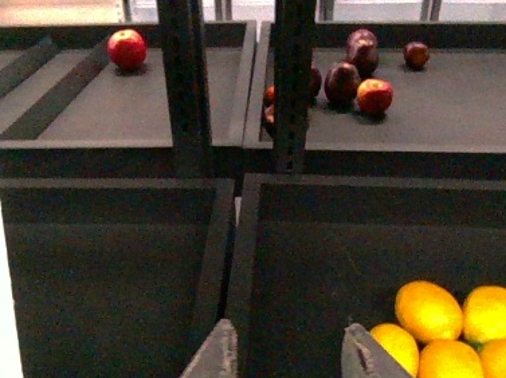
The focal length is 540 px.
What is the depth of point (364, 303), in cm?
68.7
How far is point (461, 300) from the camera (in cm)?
67.9
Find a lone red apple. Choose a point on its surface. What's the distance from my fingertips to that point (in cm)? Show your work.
Where the fingertips would meet: pixel (285, 342), depth ≈ 10.0 cm
Lone red apple: pixel (129, 48), depth ≈ 136.9 cm
Forward = object depth - fingertip depth = 136.9 - 10.0 = 126.9 cm
Right of the fingertips ≈ -30.0 cm
Down from the fingertips ≈ -46.8 cm
Total distance = √(forward² + right² + down²) = √(126.9² + (-30.0)² + (-46.8)²) = 138.5 cm
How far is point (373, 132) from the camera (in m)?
1.062
